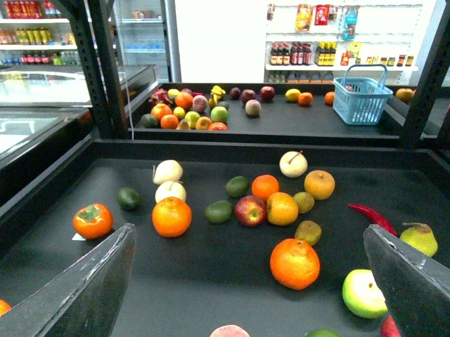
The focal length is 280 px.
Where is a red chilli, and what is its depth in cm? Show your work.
Pixel: (377, 219)
Opposite edges: (354, 203), (396, 231)
Apparent size = sqrt((396 - 354)^2 + (231 - 203)^2) = 50 px
Physical size ≈ 12.9 cm
Distance from the camera = focal length * physical size / apparent size = 280 * 12.9 / 50 = 72.2 cm
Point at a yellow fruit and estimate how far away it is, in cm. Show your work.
Pixel: (282, 205)
Opposite edges: (282, 192), (282, 225)
Apparent size = 225 - 192 = 33 px
Physical size ≈ 8.9 cm
Distance from the camera = focal length * physical size / apparent size = 280 * 8.9 / 33 = 75.5 cm
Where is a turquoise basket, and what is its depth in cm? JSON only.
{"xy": [356, 111], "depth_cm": 128.2}
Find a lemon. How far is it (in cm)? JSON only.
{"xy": [178, 111], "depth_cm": 136.4}
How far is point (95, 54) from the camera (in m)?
0.940
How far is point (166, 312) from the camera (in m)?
0.543
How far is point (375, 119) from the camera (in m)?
1.300
